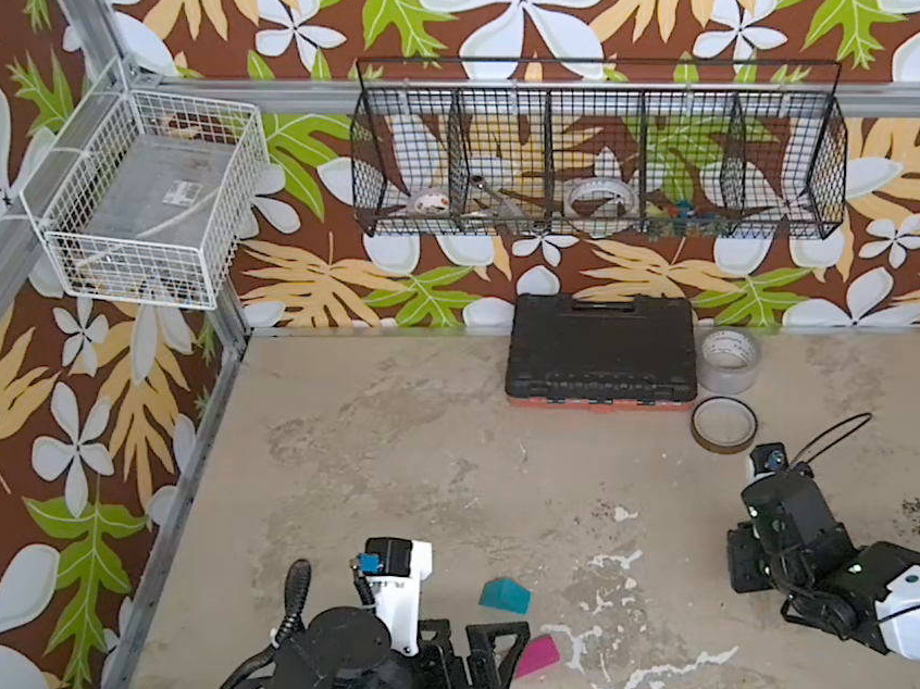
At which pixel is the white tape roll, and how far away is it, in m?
(596, 198), 1.007 m
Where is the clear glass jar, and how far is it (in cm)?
(726, 358), 118.7 cm
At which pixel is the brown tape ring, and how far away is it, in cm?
(720, 425), 110.6 cm
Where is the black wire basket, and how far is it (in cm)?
(460, 149), 98.8 cm
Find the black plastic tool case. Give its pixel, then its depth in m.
(561, 350), 1.155 m
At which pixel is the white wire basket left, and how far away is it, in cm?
(147, 198), 87.1 cm
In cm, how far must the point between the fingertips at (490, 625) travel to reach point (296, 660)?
23.7
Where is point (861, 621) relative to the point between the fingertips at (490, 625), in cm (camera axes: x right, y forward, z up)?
30.1, -8.8, 2.7
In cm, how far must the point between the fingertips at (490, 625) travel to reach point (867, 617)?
31.9
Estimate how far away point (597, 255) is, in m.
1.158
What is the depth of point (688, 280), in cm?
118.4
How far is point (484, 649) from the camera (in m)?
0.617
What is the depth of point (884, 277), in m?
1.187
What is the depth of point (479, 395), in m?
1.159
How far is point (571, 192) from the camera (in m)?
0.990
